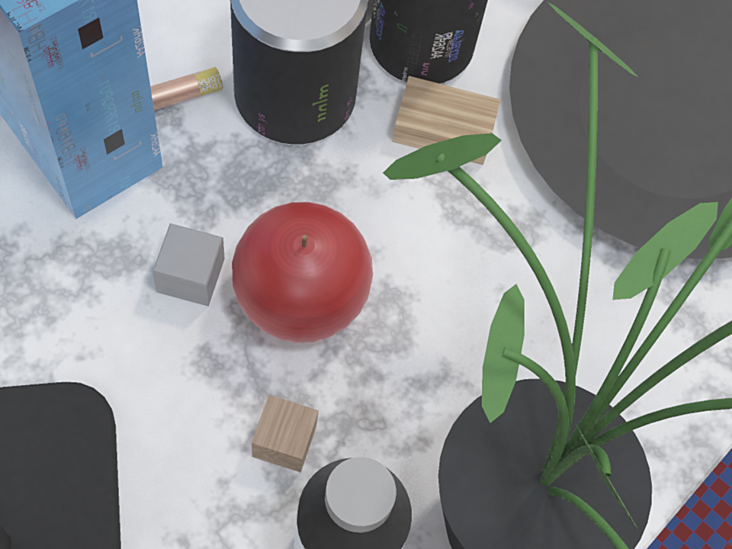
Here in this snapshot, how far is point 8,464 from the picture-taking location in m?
0.683

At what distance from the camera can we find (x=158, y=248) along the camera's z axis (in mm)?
748

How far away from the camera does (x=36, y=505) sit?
2.216 feet

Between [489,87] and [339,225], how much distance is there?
172 millimetres

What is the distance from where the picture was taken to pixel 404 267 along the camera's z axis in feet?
2.474

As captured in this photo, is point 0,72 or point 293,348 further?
point 293,348

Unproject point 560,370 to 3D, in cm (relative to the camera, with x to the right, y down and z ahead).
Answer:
(10.9, 5.4, 73.6)

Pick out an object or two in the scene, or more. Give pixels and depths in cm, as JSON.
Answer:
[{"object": "block", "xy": [442, 114], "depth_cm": 77.0}, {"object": "cube", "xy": [284, 433], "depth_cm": 68.1}]

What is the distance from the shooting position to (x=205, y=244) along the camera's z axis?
2.353 ft

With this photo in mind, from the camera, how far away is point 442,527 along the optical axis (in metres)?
0.696

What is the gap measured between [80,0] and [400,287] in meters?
0.256

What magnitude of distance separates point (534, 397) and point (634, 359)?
0.107 metres

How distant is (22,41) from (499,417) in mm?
281

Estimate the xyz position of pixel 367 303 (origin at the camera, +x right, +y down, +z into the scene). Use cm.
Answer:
(0.1, 1.7, 74.3)

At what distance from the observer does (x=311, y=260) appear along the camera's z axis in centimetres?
67.5

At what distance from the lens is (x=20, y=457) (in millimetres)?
685

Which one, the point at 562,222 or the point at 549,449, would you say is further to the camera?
the point at 562,222

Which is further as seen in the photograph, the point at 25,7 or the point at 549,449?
the point at 549,449
